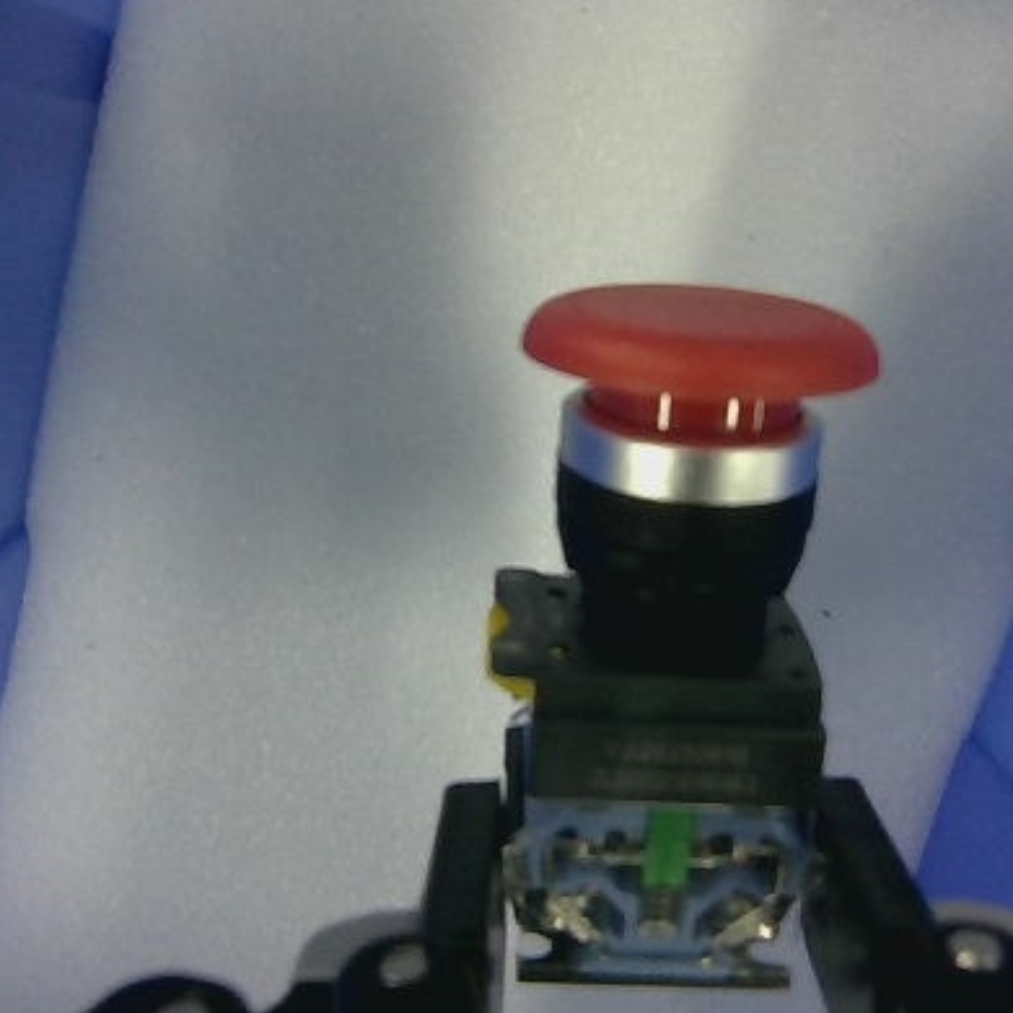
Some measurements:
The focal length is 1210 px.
longest dimension the red button at (x=680, y=364)
Give it in cm. A rough figure will do.
4

How far is the red button at (x=680, y=364) from where the picture was taken, in cm? A rough figure will do.
13

